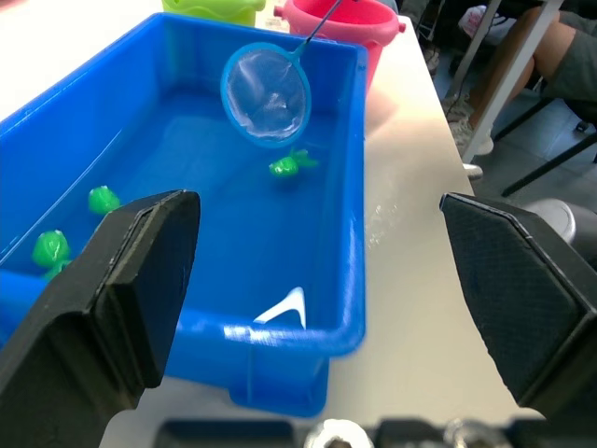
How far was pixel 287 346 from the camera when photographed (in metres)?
0.133

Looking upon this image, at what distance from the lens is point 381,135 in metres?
0.383

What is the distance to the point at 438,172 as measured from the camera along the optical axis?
354 mm

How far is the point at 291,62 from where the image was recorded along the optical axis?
0.280 metres

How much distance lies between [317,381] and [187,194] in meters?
0.130

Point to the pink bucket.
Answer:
(346, 23)

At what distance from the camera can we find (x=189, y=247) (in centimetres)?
8.9

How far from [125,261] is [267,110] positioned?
0.249 metres

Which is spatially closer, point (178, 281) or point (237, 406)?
point (178, 281)

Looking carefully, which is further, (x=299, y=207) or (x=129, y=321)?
(x=299, y=207)

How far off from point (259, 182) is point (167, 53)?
0.168 metres

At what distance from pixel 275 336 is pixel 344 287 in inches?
1.45

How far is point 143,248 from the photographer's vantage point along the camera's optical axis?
62 mm

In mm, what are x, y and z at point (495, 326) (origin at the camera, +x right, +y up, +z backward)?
(41, -21, -75)

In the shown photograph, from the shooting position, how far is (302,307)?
8.31 inches

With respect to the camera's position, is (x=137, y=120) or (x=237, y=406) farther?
(x=137, y=120)

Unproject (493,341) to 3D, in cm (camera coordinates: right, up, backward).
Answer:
(4.1, -2.5, -7.6)

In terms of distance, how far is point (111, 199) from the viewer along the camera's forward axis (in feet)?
0.776
